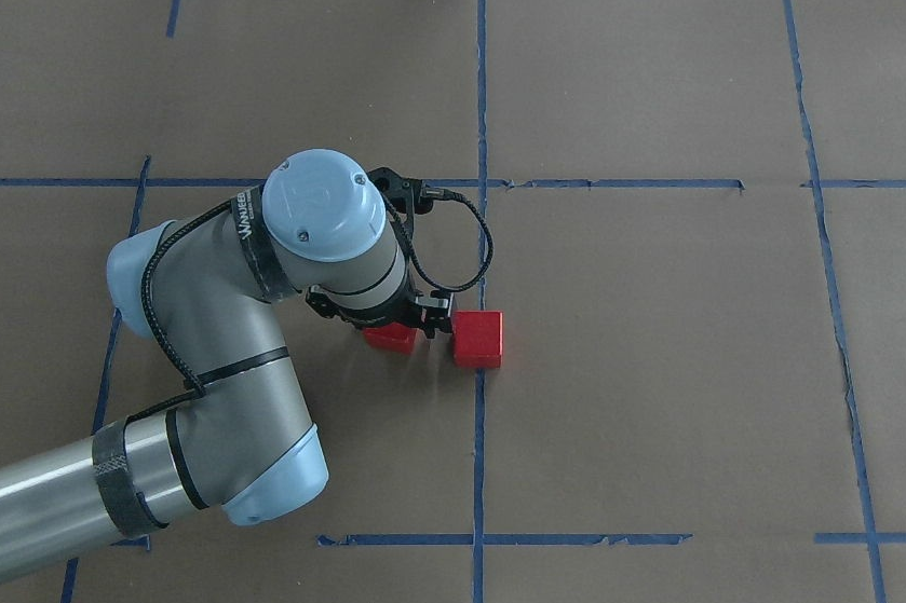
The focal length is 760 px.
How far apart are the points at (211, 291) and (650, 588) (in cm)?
50.7
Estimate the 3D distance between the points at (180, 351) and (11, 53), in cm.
68.0
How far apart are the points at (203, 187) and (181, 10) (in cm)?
26.3
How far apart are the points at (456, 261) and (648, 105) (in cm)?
31.5
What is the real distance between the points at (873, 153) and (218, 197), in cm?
78.7
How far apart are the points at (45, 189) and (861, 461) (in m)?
0.967
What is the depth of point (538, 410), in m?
0.802
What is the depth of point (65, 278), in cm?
85.2
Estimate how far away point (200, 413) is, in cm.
52.0
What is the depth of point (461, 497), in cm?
76.8
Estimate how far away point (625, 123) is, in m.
0.930
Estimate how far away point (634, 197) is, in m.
0.893
